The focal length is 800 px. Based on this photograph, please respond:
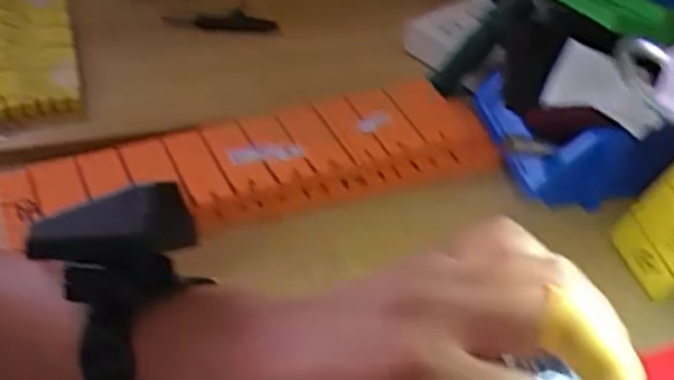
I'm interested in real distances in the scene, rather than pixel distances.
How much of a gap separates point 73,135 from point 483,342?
47.5cm

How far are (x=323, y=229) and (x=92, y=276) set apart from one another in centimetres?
28.3

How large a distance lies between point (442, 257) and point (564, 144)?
31.7 cm

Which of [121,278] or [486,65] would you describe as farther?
[486,65]

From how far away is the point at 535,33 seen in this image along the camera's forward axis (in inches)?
25.18

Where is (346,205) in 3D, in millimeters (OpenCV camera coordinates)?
(7, 12, 612)

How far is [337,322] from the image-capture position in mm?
287

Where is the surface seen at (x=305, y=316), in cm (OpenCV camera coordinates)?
(-1.2, 4.8, 30.3)

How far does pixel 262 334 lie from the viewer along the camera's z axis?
0.303 metres

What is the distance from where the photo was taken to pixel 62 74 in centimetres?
68.6

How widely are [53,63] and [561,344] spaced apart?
567 millimetres

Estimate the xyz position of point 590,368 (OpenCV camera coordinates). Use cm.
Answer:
(8.3, 5.8, 26.4)

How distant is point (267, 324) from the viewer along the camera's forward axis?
1.016 ft

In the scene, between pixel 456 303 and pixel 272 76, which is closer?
pixel 456 303

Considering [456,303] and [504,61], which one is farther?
[504,61]

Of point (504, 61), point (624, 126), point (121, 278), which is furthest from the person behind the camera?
point (504, 61)

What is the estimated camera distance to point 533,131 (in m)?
0.595

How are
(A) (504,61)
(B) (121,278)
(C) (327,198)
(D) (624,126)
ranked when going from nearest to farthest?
(B) (121,278)
(D) (624,126)
(C) (327,198)
(A) (504,61)

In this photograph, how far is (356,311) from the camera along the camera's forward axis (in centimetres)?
28.5

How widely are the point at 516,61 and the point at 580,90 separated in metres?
0.106

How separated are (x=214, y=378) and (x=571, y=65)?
41.5 cm

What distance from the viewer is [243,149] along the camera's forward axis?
61.8 cm

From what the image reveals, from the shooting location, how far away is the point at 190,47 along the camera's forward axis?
76.2 cm
